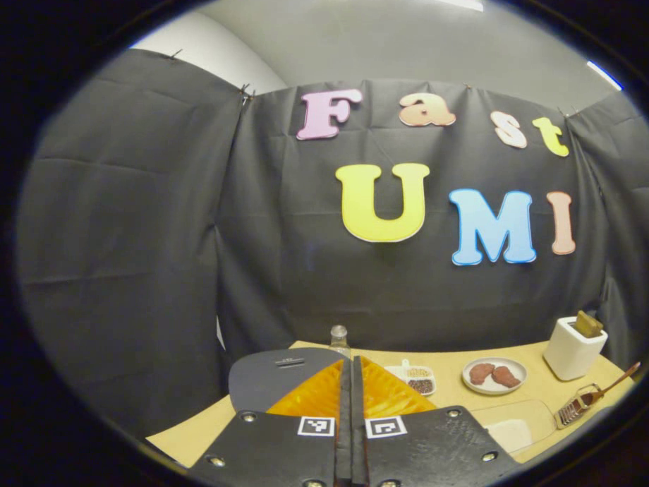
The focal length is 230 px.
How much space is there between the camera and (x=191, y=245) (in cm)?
85.6

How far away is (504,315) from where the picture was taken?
601 millimetres

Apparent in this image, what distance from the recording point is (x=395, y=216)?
784 millimetres

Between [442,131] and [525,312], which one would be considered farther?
[442,131]

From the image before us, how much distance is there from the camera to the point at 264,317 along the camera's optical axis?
37.25 inches

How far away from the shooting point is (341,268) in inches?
32.57

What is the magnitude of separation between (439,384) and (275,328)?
71.1cm

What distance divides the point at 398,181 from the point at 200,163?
892mm

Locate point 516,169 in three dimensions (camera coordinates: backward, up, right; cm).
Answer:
(-62.3, 35.3, 77.1)

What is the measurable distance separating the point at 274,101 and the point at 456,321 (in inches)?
59.27

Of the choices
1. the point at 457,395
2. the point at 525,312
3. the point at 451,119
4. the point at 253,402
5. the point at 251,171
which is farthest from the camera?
the point at 251,171

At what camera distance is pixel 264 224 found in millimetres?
964

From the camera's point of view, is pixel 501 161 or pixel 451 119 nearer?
pixel 501 161

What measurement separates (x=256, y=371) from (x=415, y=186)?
0.799 m

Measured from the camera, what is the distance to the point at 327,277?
0.843 m

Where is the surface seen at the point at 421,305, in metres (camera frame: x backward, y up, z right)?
(-0.716, -0.251, 0.339)

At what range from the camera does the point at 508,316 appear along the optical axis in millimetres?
594

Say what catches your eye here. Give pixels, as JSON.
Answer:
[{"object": "small clear bottle", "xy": [338, 338]}, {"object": "spoon", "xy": [608, 387]}]
